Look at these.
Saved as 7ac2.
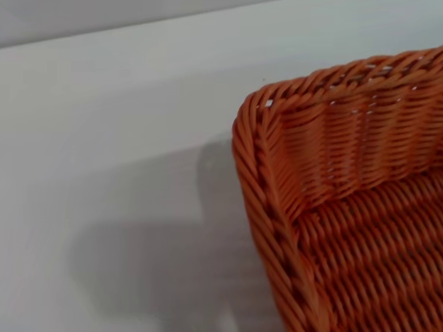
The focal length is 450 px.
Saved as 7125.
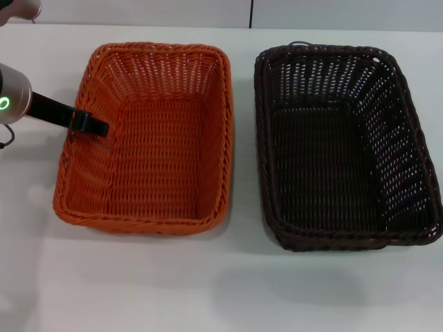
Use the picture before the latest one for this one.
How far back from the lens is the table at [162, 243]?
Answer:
Roughly 28.7 cm
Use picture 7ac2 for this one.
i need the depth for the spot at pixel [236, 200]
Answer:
Roughly 30.8 cm
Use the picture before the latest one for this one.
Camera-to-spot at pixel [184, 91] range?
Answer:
Roughly 35.0 cm
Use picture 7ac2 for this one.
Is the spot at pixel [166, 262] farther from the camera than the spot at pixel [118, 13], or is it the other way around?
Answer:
The spot at pixel [118, 13]
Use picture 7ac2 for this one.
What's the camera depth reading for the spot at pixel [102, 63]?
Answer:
Roughly 35.6 cm
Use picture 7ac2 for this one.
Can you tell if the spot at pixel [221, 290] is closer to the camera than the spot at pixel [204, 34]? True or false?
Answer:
True
